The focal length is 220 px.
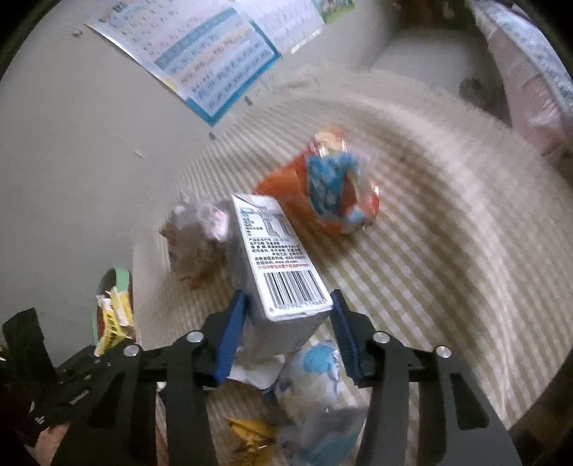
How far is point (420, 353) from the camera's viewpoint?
0.067m

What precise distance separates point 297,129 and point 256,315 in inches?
9.36

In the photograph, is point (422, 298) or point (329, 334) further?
point (329, 334)

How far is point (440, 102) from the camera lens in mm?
161

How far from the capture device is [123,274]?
35.5cm

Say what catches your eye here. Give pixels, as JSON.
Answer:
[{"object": "gold scrap", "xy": [250, 430]}]

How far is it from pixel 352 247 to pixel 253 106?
33.9 centimetres

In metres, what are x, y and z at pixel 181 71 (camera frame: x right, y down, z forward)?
(-0.293, -0.474, 0.427)

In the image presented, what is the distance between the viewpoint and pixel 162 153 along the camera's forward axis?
0.510 m

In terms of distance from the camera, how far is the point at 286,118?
282mm

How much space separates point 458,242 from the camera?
115 mm

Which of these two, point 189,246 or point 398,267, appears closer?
point 398,267

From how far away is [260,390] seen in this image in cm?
15.3

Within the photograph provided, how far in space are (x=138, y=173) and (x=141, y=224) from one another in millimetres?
151

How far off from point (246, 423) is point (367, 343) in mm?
119

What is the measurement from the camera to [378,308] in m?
0.136

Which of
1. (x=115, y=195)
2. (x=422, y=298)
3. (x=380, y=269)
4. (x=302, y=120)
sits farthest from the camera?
(x=115, y=195)

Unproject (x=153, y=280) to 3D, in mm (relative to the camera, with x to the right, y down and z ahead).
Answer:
(-212, 65, 303)
